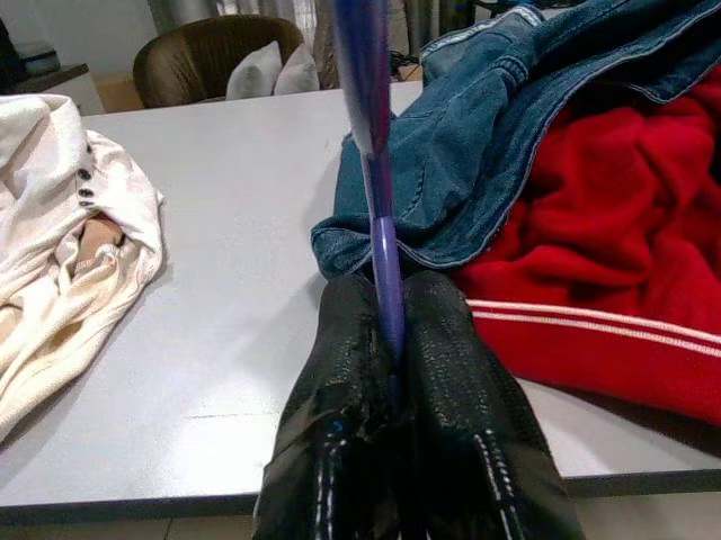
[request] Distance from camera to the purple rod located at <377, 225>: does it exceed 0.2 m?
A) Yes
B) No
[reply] B
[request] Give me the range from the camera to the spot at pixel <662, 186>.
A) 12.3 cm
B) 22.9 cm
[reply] B
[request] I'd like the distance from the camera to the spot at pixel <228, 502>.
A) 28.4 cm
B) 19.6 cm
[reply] B
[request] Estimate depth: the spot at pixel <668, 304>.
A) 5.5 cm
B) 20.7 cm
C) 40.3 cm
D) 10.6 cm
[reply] B
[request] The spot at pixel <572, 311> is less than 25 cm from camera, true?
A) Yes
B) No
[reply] A
